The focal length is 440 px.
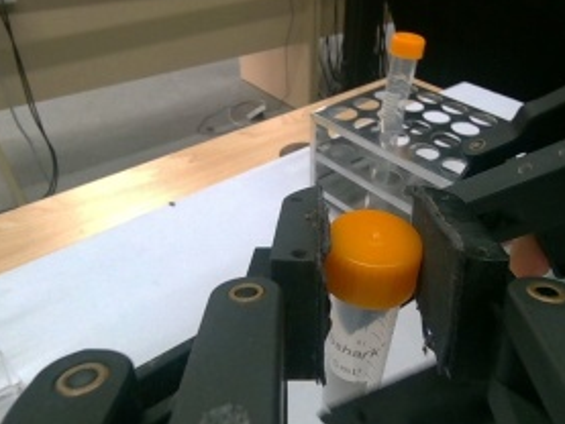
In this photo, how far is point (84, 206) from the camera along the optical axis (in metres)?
0.39

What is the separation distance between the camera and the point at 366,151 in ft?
1.01

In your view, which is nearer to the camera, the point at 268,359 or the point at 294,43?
the point at 268,359

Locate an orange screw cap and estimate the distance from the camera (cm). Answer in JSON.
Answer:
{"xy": [374, 257], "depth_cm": 8.4}

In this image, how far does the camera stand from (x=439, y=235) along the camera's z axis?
0.08 meters

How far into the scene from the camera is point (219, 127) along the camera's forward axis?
1909 mm

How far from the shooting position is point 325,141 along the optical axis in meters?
0.33

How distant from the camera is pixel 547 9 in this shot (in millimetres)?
948

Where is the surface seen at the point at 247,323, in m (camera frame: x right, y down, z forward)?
(-0.005, 0.016, 0.065)

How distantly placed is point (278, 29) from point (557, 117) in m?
1.65

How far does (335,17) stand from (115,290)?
1.69m

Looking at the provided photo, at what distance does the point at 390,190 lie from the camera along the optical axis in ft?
0.94

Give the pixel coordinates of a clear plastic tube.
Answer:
[357, 359]

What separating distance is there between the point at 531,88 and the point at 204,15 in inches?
40.10

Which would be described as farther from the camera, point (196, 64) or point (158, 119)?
point (158, 119)

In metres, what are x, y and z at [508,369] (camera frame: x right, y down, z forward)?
(0.038, 0.026, 0.070)

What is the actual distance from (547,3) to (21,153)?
172.2 centimetres

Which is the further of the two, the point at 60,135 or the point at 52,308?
the point at 60,135

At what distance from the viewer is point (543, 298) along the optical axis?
2.59 inches
